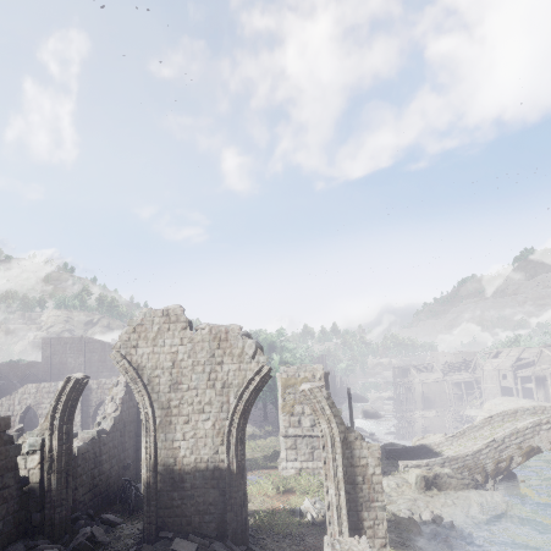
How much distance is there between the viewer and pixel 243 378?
1268cm

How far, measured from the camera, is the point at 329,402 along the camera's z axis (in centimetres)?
1247

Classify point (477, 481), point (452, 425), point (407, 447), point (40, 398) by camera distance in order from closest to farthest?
1. point (477, 481)
2. point (407, 447)
3. point (40, 398)
4. point (452, 425)

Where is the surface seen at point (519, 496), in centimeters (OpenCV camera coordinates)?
(1393, 1288, 2280)

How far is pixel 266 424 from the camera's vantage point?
48.2 metres

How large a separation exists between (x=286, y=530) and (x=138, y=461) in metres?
11.4

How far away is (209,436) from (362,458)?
487cm

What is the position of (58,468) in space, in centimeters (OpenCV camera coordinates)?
(-721, 645, 1207)

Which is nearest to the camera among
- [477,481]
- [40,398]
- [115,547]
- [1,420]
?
[1,420]

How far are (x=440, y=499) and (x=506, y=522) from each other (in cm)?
288

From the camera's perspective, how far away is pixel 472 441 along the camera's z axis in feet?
84.8

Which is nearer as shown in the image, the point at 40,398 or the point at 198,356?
the point at 198,356

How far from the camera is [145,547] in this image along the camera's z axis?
10.8 meters

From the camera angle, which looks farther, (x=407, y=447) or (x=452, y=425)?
(x=452, y=425)

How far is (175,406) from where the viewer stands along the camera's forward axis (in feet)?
41.1

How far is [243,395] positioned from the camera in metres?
12.4

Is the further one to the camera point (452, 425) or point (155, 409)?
point (452, 425)

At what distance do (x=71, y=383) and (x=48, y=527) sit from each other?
14.9 ft

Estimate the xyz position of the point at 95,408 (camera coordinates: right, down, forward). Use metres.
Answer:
(-16.30, 12.23, 33.54)

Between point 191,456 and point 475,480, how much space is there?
18.4m

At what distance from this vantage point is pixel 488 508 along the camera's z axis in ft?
63.8

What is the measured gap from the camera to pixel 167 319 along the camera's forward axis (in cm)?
1316

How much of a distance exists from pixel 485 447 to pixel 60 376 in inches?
2077
